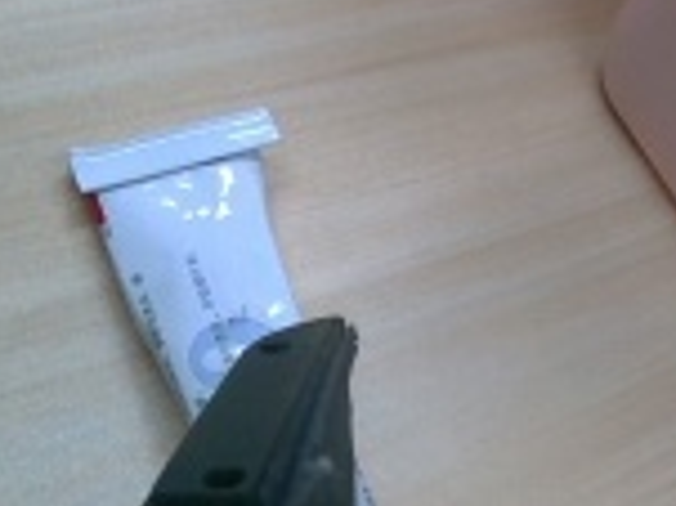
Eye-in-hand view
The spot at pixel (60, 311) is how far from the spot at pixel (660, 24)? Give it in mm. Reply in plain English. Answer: roughly 130 millimetres
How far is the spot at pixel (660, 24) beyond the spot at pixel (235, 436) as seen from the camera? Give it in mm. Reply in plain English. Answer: Roughly 118 millimetres.
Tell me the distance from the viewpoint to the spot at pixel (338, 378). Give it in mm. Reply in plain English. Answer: Looks like 95 millimetres.
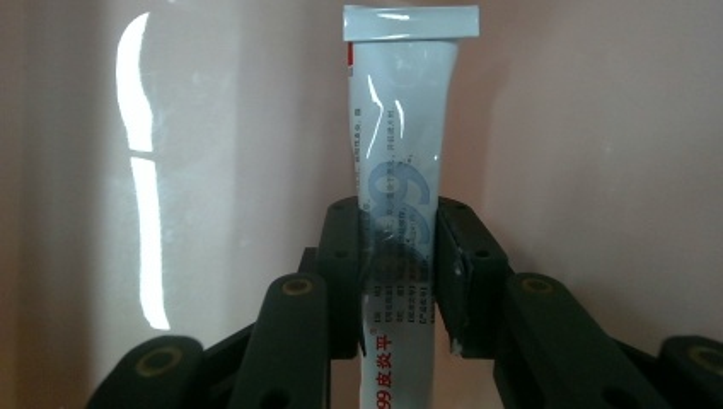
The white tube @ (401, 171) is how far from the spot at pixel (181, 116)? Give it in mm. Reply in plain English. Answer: roughly 86 millimetres
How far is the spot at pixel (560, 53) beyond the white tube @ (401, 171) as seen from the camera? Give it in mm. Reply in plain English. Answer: Roughly 75 millimetres.
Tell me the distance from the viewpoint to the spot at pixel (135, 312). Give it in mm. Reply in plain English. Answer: Looks like 136 millimetres.
